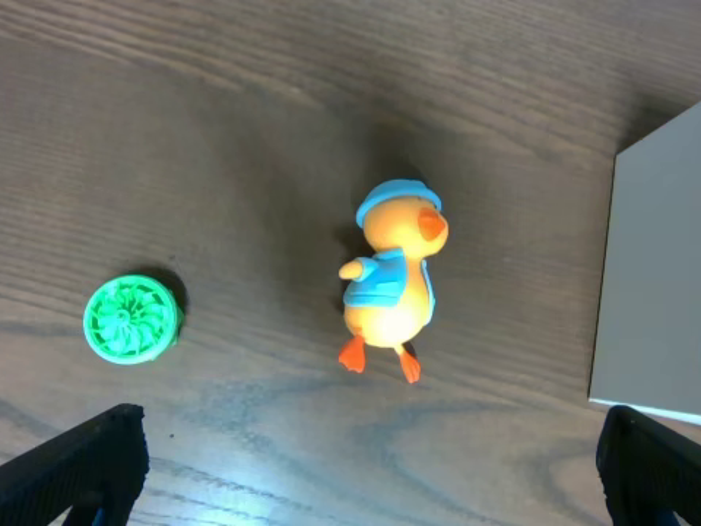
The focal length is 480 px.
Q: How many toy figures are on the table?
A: There is one toy figure on the table.
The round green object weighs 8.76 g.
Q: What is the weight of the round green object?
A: The round green object weighs 8.76 g.
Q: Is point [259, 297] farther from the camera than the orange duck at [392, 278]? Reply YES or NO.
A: YES
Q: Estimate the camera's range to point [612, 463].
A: 9.3 centimetres
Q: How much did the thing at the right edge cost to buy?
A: I can't tell from the photo.
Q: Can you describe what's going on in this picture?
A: A small orange toy duck in blue clothing lies on a wood-grain surface, with a round green object to its left and part of a grey box-like object to its right. Two black gripper fingers reach in from the bottom corners.
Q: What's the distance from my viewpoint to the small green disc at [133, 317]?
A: 28.0 centimetres
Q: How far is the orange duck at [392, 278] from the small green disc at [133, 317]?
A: 15.2 centimetres
